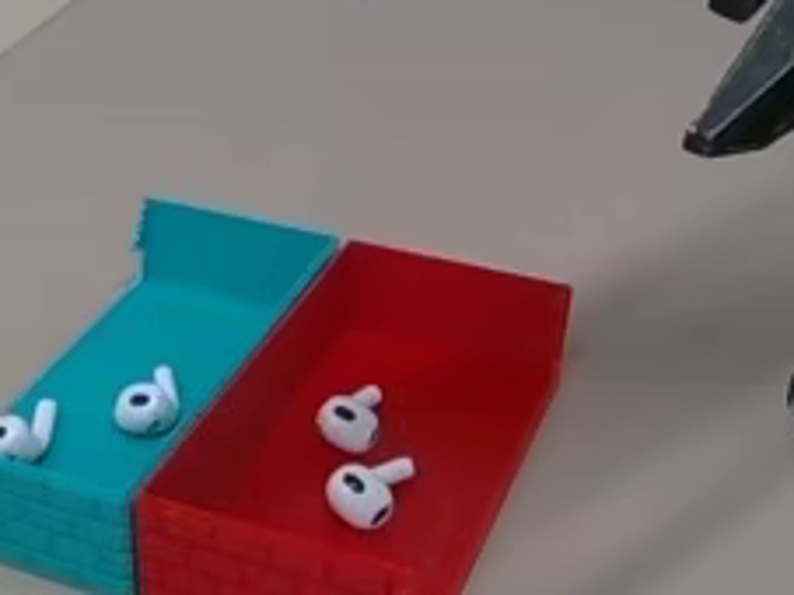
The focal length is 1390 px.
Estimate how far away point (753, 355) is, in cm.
42.0
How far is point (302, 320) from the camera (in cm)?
40.3
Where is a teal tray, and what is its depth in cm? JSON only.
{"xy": [222, 274], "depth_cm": 45.2}
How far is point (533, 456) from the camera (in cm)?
38.1
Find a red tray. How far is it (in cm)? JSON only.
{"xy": [463, 344], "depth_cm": 42.1}
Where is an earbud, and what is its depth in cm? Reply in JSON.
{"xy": [362, 495], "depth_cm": 34.7}
